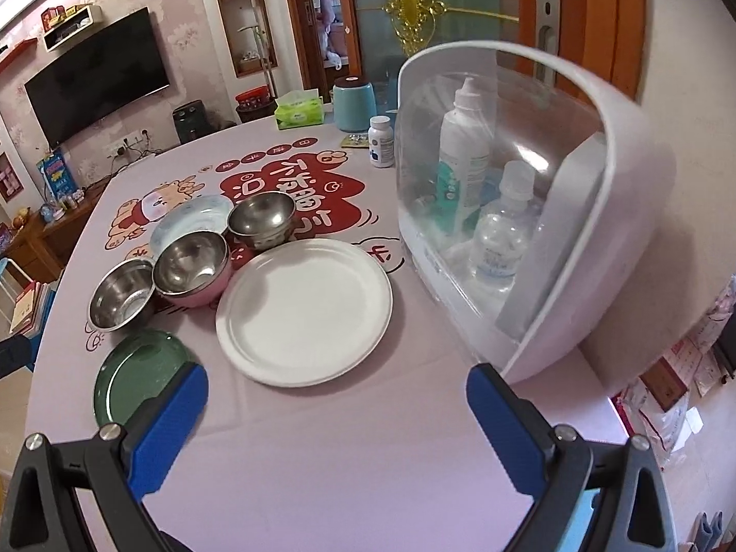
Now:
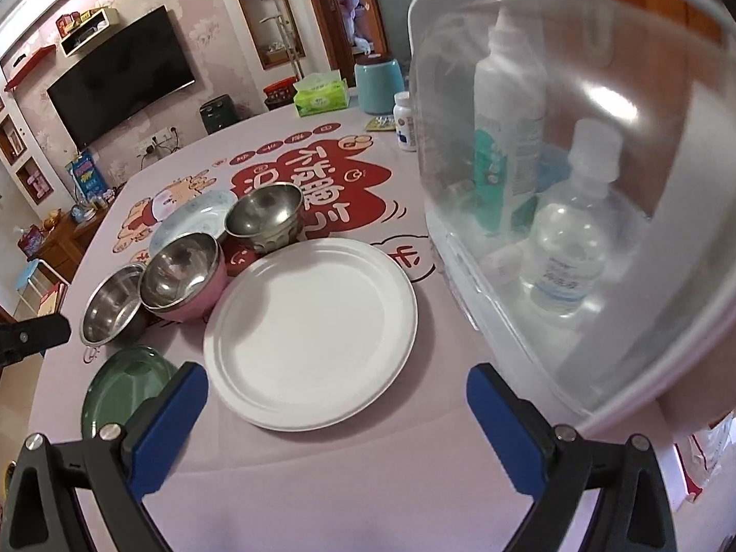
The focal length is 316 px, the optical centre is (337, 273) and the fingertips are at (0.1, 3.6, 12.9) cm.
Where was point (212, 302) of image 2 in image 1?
[220, 290]
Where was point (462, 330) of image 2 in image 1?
[427, 303]
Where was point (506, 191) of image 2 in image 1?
[459, 205]
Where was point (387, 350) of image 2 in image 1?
[371, 323]
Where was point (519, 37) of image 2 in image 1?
[475, 101]
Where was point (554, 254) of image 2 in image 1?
[489, 247]
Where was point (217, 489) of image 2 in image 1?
[238, 443]
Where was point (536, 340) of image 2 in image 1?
[483, 306]
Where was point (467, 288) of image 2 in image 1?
[432, 273]
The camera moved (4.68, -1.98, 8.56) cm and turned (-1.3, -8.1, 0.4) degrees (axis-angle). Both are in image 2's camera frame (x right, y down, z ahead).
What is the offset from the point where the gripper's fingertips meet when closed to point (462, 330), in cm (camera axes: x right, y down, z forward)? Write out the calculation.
Same point in image 1: (427, 303)
Lens distortion: too large to triangulate
Depth ≈ 28.2 cm
Right of the camera ≈ 11.9 cm
Down from the camera ≈ 5.4 cm
Offset = (right, down, depth) - fingertips = (11.9, 5.4, 28.2) - (0.1, 3.6, 12.9) = (11.8, 1.8, 15.3) cm
Is that point where the fingertips would close? no
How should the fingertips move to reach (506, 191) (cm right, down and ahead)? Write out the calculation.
Same point in image 1: (459, 205)
Lens distortion: too large to triangulate
Depth ≈ 20.6 cm
Right of the camera ≈ 12.6 cm
Down from the camera ≈ -6.2 cm
Offset = (right, down, depth) - fingertips = (12.6, -6.2, 20.6) - (0.1, 3.6, 12.9) = (12.5, -9.8, 7.7) cm
Is that point where the fingertips would close? no
